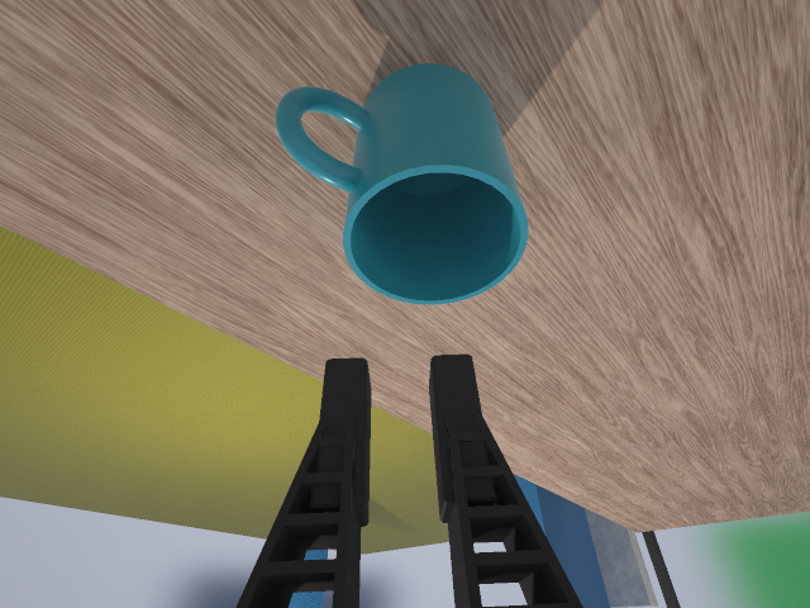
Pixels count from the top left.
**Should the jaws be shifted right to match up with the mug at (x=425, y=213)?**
Yes.

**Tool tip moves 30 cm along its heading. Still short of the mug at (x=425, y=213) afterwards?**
No.

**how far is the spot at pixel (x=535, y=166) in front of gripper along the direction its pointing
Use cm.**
15.6

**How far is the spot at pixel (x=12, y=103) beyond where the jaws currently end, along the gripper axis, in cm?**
16.3

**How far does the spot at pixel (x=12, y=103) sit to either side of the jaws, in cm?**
left: 19.3

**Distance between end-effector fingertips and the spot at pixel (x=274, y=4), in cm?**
17.1

